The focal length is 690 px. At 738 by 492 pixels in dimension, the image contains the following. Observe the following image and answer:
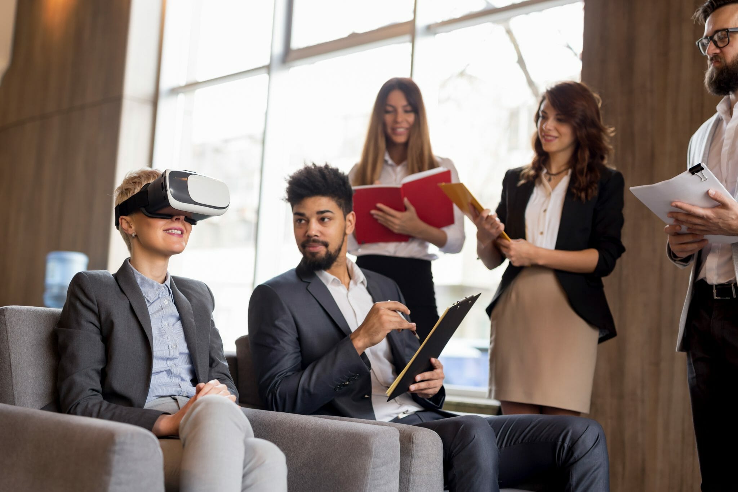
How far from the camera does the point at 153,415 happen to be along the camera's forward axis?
5.50ft

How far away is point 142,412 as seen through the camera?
1.69 meters

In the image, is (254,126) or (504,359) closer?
(504,359)

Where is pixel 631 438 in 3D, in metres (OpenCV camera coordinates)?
(1.23, 0.90, 3.25)

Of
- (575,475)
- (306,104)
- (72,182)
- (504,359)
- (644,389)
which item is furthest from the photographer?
(72,182)

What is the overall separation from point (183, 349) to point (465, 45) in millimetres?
3137

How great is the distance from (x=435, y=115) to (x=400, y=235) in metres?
1.81

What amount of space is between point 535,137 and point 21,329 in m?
1.91

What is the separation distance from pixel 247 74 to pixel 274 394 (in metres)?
4.07

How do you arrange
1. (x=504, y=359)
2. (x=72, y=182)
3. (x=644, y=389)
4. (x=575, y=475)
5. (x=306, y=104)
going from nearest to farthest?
1. (x=575, y=475)
2. (x=504, y=359)
3. (x=644, y=389)
4. (x=306, y=104)
5. (x=72, y=182)

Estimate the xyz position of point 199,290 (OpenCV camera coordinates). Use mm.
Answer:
(-522, 137, 2129)

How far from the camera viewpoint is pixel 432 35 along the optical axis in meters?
4.57

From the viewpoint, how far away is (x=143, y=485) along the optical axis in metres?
1.27

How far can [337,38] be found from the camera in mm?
5121

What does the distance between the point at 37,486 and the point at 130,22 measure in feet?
17.7

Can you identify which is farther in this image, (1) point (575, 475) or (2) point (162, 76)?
(2) point (162, 76)

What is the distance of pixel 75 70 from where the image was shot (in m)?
6.46

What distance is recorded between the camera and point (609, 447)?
3299mm

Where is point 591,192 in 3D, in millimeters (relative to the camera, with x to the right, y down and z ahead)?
(802, -193, 2490)

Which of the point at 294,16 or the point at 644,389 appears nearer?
the point at 644,389

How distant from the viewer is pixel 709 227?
200 centimetres

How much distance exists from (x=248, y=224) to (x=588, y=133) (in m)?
3.41

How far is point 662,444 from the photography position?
3158 millimetres
